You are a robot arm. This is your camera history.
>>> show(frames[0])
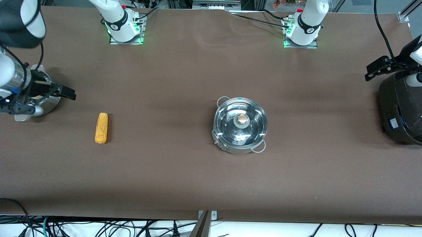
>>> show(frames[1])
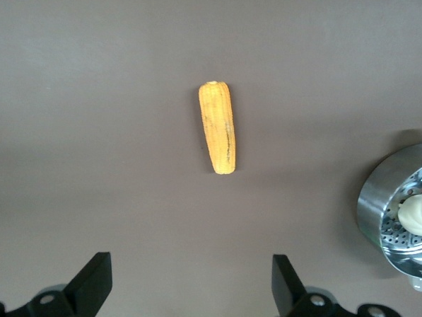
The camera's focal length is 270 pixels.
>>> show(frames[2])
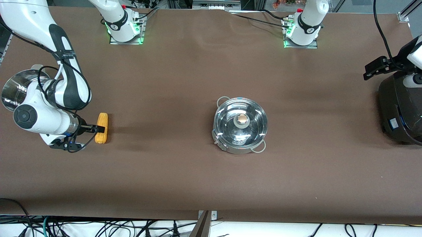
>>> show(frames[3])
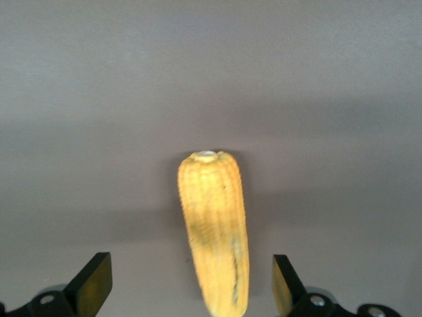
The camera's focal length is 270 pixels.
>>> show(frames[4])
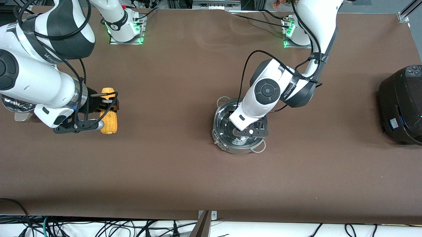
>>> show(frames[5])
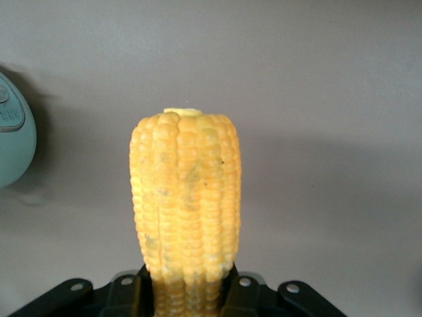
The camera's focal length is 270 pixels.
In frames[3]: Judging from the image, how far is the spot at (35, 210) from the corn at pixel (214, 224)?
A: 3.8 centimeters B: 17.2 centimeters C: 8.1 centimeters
B
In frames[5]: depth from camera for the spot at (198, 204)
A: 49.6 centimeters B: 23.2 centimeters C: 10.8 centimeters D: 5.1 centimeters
C
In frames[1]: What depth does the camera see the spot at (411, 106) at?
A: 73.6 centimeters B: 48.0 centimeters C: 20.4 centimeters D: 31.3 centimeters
B
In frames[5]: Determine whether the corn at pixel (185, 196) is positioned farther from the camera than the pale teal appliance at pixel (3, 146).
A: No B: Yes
A
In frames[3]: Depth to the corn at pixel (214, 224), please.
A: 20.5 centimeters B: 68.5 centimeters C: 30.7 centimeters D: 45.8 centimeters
A
